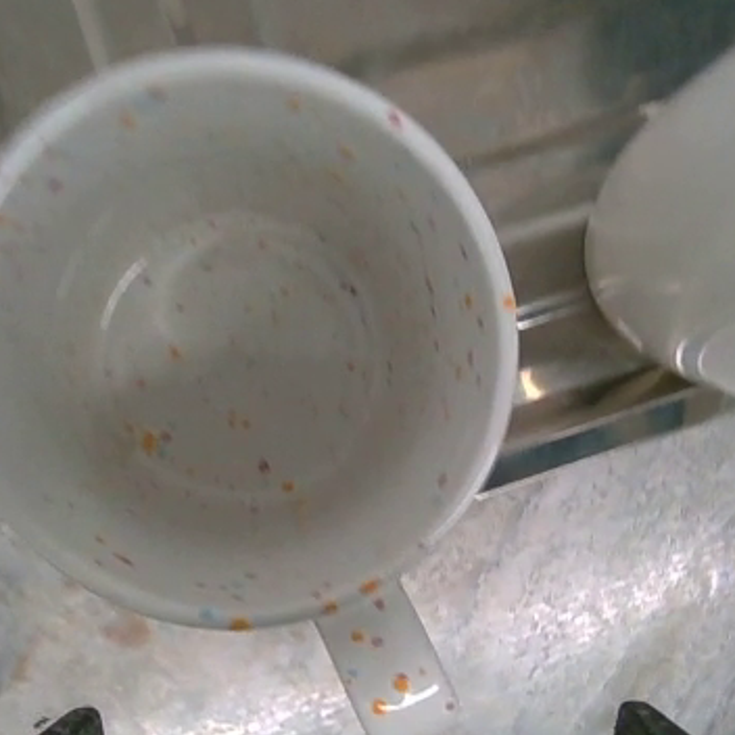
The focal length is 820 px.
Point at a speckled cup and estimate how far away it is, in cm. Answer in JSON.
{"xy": [224, 341], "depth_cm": 21.9}
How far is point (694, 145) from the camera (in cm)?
15.7
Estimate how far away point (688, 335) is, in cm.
17.9
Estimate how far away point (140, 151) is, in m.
0.15
